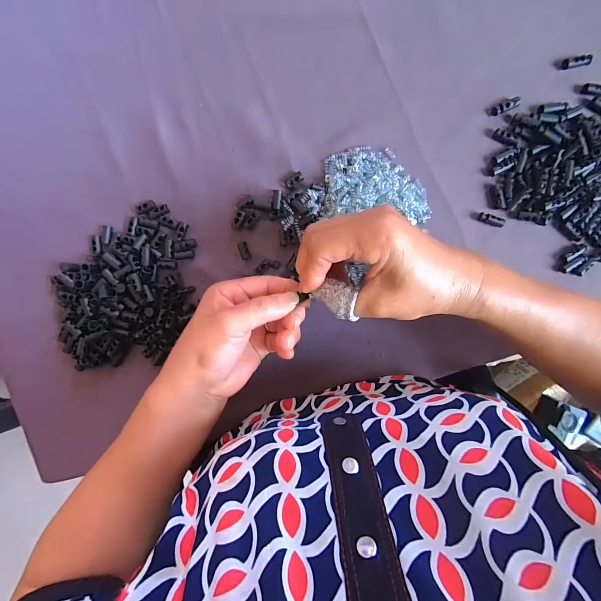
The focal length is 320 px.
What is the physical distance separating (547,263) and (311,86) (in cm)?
30.1

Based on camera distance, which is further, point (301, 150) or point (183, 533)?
point (301, 150)

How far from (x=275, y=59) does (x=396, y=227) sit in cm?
23.4

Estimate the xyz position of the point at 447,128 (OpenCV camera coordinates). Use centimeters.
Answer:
(14.7, -17.2, 31.7)

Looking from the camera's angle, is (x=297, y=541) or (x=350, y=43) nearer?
(x=297, y=541)

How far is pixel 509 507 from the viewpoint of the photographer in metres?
0.17

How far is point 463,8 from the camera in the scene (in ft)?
1.01

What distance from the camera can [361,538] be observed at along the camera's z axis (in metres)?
0.17

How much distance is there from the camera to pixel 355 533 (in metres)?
0.17

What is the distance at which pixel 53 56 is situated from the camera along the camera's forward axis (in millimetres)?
309

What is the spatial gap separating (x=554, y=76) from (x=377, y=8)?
0.18 meters

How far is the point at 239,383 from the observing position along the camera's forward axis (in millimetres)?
257

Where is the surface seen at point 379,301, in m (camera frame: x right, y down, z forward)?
(0.054, 0.000, 0.214)

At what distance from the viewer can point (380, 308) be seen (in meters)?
0.22

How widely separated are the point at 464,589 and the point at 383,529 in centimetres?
4.1

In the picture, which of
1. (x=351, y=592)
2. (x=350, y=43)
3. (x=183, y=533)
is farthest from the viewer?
(x=350, y=43)

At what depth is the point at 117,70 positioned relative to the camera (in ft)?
1.01

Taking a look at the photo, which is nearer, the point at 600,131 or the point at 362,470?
the point at 362,470

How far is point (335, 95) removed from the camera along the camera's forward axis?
0.31 meters

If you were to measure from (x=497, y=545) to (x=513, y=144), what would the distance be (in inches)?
13.19

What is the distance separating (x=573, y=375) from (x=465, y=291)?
0.12 metres

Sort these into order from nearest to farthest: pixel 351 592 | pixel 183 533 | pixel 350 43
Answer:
1. pixel 351 592
2. pixel 183 533
3. pixel 350 43

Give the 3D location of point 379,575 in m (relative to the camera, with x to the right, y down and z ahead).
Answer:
(0.039, 0.135, 0.156)
